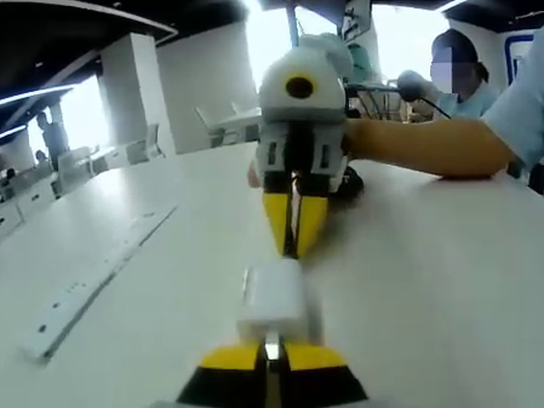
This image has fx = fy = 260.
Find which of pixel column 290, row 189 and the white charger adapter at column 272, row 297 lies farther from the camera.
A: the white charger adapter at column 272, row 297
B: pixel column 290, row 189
B
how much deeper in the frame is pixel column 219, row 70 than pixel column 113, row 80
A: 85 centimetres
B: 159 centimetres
A
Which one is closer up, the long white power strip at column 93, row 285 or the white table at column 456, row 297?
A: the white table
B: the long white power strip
A
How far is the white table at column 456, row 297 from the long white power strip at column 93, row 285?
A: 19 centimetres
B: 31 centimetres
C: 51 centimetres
B
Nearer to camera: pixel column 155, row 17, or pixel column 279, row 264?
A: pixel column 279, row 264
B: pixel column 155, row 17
A
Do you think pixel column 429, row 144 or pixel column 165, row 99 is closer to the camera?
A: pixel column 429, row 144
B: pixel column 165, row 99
A
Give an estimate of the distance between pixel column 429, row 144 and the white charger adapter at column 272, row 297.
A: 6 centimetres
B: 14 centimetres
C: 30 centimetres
C
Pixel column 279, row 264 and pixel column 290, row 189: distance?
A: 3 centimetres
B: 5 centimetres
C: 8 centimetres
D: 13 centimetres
C
